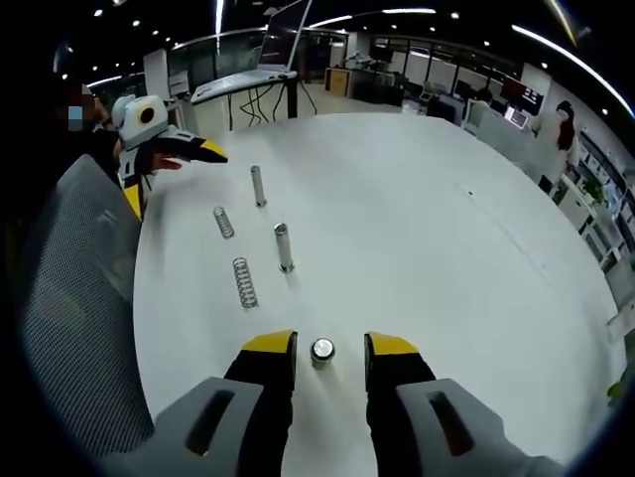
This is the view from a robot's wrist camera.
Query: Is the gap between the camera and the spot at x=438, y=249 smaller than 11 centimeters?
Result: nope
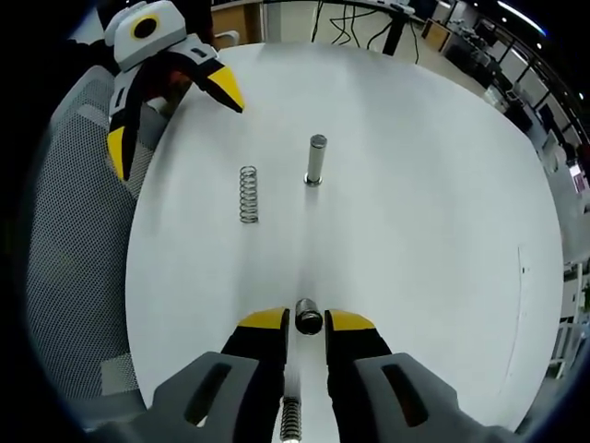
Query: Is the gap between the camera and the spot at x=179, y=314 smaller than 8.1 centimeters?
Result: nope
